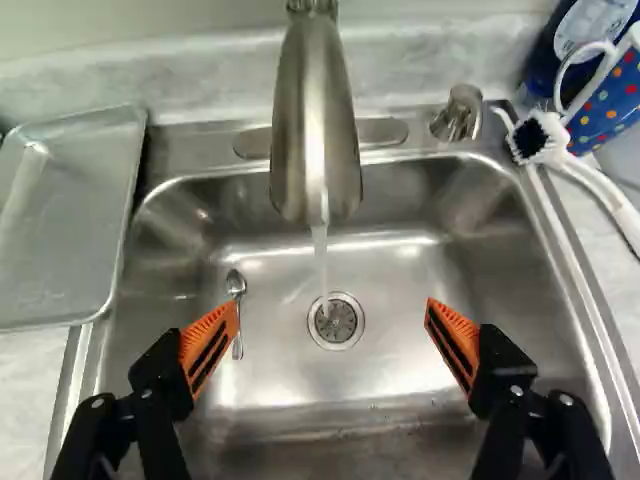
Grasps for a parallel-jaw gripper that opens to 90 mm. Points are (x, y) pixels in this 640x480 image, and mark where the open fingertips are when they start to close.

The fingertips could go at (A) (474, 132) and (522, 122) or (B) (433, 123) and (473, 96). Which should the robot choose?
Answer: B

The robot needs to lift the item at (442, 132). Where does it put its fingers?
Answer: [[428, 116], [486, 120]]

